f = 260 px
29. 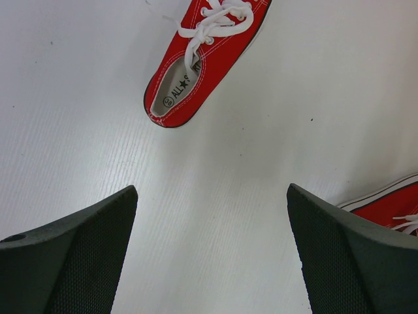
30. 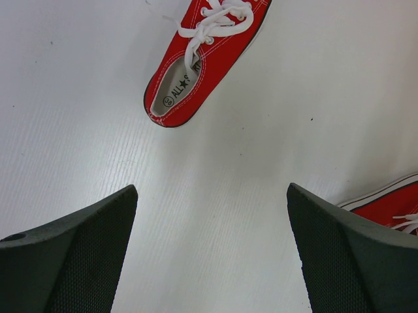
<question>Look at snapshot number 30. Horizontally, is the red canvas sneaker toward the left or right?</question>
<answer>right</answer>
